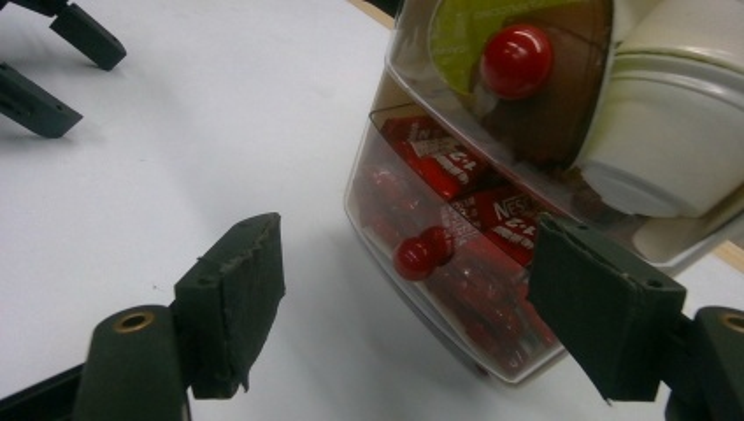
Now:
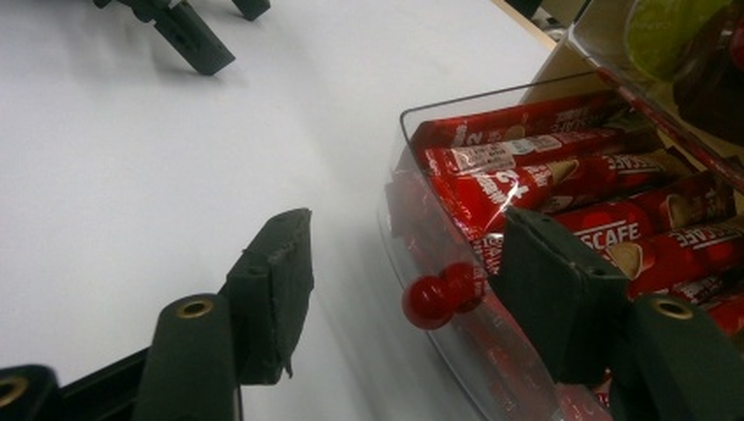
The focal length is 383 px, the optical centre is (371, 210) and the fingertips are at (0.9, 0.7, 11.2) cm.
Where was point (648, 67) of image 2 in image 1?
[461, 85]
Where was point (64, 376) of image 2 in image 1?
out of view
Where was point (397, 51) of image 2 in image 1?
[276, 82]
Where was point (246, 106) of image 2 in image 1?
[106, 164]
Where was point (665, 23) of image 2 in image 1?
[460, 47]
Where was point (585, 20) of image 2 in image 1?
[399, 49]
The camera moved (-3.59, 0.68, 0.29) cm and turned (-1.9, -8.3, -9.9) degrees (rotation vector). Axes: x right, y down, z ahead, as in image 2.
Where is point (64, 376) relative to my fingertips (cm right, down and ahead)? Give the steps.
Same point in image 1: out of view, so can't triangulate
Depth by eye ≈ 12.4 cm
Right of the camera ≈ -10.1 cm
Down from the camera ≈ 5.4 cm
Offset = (right, down, depth) − fingertips = (-10.1, 5.4, 12.4) − (0.9, 0.7, 11.2) = (-11.0, 4.7, 1.2) cm
Between the fingers? no
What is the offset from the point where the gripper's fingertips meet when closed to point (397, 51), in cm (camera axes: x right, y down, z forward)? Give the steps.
Same point in image 1: (276, 82)
Lens distortion: small
Without the rotation = (276, 82) rotated by (1.9, 8.3, 9.9) degrees = (356, 61)
Disparity in x = 356 − 397 = -41 px
Pixels from centre = 356 − 371 = -15 px
Depth = (focal length × move right − pixels from centre × move ahead) / disparity = (383 × (-3.59) − (-15) × 0.29) / (-41) = (-1374.97 − (-4.35)) / (-41) = -1370.62 / (-41) = 33.4 cm
Right of the camera = (x − centre x) × depth / focal length = (397 − 371) × 33.4 / 383 = 2.3 cm
Down from the camera = (y − centre y) × depth / focal length = (51 − 210) × 33.4 / 383 = -13.9 cm
Offset = (right, down, depth) − fingertips = (2.3, -13.9, 33.4) − (0.9, 0.7, 11.2) = (1.4, -14.6, 22.2) cm
Between the fingers? no
